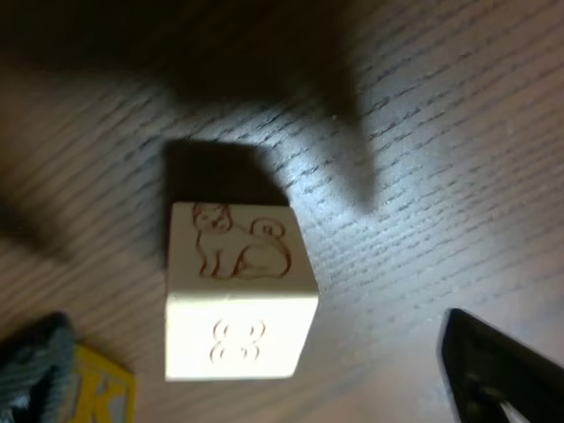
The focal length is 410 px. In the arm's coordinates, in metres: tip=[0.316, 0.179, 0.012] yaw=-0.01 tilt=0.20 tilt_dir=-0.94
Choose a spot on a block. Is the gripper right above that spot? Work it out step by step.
Block: at (241, 307)
Where the gripper would land: (248, 346)
Gap right in the picture ≈ -0.002 m
Gap up in the picture ≈ 0.020 m
Picture right, in the arm's axes = (cos(yaw), sin(yaw)) = (cos(-0.01), sin(-0.01)) = (1.000, -0.010)
Picture up, in the arm's axes = (-sin(yaw), cos(yaw)) = (0.010, 1.000)
Move = gap right · picture right + gap up · picture up = -0.002 · (1.000, -0.010) + 0.020 · (0.010, 1.000) = (-0.002, 0.020) m
Target = tip + move = (0.316, 0.179) + (-0.002, 0.020) = (0.314, 0.199) m
Distance to move = √((-0.002)² + 0.020²) = 0.02010 m
Lined up (within 0.02 m)? 0.02010 ≥ 0.02, so no
